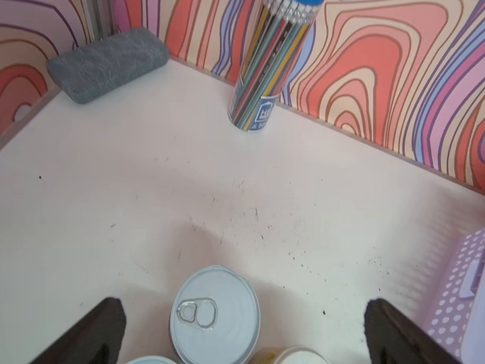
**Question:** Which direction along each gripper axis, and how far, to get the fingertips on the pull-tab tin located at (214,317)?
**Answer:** 23 mm to the left, 109 mm down, 73 mm forward

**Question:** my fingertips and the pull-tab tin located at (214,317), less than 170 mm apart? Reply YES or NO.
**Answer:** YES

